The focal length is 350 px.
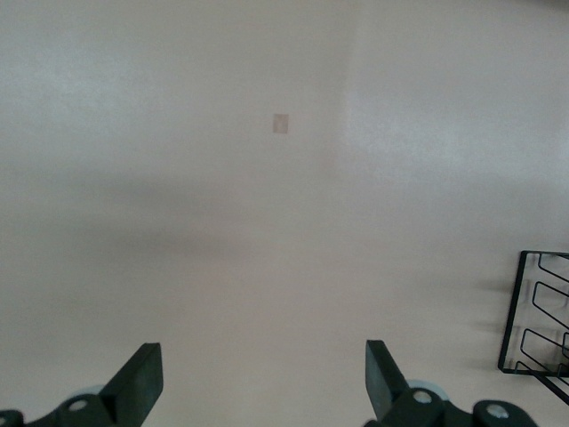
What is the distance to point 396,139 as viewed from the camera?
1.809 feet

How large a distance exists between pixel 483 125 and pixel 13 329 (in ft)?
2.856

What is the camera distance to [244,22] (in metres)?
0.518

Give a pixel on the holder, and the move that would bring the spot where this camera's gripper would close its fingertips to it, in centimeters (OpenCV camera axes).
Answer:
(539,312), offset (45.7, 10.6, 44.0)

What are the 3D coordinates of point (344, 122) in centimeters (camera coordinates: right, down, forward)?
(9.1, -15.1, 54.6)

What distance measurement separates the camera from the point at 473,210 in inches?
22.55

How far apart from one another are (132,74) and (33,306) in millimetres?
434

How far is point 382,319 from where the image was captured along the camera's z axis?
1.990ft

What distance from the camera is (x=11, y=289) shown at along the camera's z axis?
59.1 centimetres

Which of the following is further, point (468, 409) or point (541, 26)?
point (468, 409)

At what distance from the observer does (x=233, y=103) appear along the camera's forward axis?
0.539 meters

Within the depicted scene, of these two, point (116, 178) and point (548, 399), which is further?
point (548, 399)

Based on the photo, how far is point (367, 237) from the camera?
0.580 metres

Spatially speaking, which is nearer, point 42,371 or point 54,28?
point 54,28

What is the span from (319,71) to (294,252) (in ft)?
0.956

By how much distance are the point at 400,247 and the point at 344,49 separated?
331 millimetres

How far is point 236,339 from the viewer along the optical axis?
2.004 feet

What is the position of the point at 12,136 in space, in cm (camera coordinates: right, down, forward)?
(-43.8, -12.9, 54.5)
